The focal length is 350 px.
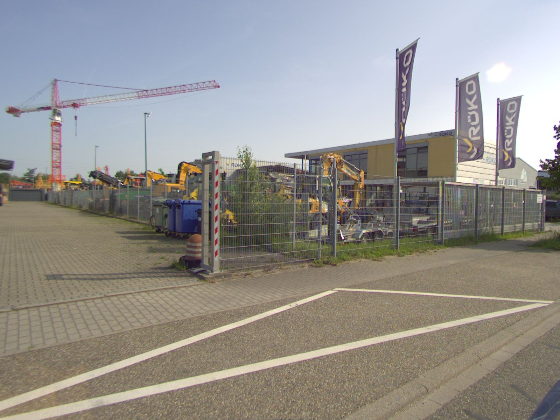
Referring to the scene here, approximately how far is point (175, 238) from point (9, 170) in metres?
64.7

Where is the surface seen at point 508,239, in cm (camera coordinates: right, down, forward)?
(877, 110, 1306)

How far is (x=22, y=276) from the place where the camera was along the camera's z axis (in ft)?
19.8

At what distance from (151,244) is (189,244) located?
13.5 feet

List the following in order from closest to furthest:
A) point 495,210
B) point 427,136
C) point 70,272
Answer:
point 70,272 → point 495,210 → point 427,136

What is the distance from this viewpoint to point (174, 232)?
1270 cm

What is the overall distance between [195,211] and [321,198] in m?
5.91

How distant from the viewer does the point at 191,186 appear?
48.5 ft

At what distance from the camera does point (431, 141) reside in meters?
33.2

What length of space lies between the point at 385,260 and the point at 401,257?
25.4 inches

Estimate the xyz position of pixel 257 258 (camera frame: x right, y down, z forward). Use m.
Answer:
(-0.53, 1.09, 8.29)

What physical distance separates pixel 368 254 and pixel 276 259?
95.5 inches

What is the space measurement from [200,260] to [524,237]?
13800 mm

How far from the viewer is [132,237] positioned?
12.3m

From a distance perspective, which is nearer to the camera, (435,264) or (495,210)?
(435,264)

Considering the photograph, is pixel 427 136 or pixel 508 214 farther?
pixel 427 136

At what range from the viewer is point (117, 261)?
25.1 feet

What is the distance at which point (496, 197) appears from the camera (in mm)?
14164

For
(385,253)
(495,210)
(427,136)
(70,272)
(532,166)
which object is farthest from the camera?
(532,166)

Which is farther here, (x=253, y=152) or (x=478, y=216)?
(x=478, y=216)

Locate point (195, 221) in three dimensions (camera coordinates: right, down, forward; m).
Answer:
(-2.96, 0.38, 12.38)

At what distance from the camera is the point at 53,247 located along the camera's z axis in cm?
964

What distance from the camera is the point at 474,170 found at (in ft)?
109
